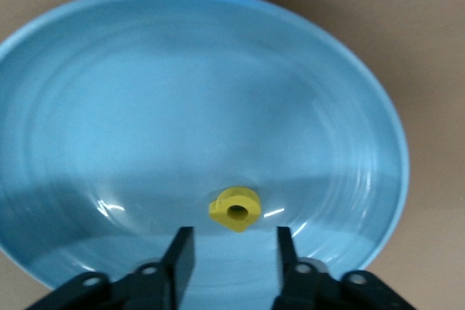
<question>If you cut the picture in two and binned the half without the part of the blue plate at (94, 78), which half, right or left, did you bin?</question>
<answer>right</answer>
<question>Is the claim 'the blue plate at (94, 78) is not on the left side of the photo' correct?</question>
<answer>no</answer>
